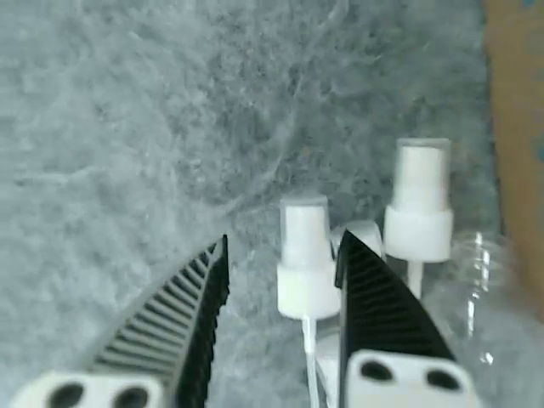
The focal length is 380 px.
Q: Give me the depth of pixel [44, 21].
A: 138mm
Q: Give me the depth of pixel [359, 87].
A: 143mm
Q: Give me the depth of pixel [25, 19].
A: 138mm
